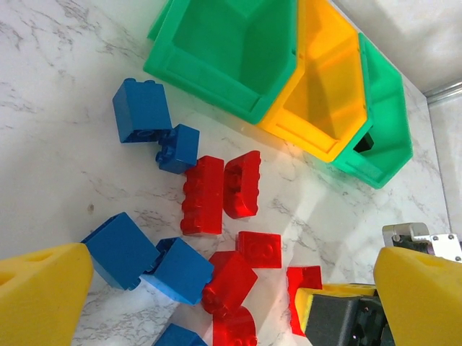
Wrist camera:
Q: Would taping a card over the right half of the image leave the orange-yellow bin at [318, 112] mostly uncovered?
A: No
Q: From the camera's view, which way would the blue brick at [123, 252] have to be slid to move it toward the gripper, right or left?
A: Right
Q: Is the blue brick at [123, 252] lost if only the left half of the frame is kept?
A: No
